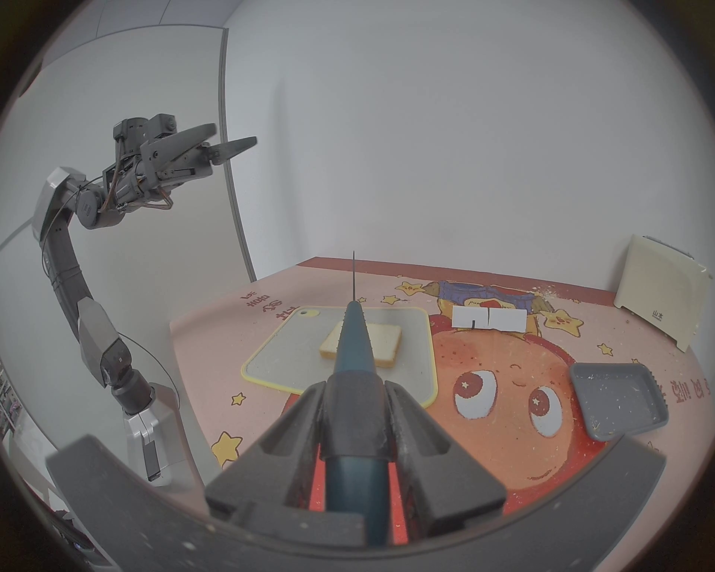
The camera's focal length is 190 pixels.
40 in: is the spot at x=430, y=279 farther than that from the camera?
No.
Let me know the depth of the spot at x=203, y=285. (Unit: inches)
Maybe 19.4 in.
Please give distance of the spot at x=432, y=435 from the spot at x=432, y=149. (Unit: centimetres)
approx 56.8 cm
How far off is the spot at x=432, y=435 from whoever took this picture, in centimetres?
Depth: 5.4 cm.
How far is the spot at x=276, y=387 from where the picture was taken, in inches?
That's 8.3 in.
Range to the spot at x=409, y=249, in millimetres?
Close to 566 mm.
